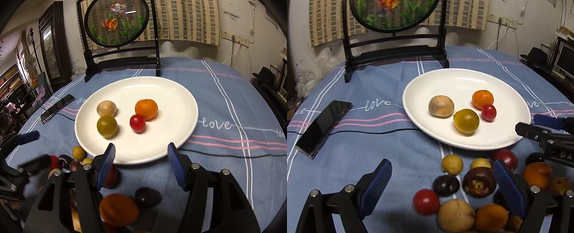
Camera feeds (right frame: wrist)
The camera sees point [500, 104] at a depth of 28.7 centimetres.
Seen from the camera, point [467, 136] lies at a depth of 21.7 centimetres.
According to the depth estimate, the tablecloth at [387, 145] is 20.8 centimetres from the camera.
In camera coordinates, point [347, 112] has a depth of 26.3 centimetres.
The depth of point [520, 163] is 17.9 centimetres.
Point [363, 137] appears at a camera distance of 21.7 centimetres.
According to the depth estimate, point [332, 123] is 23.3 centimetres from the camera.
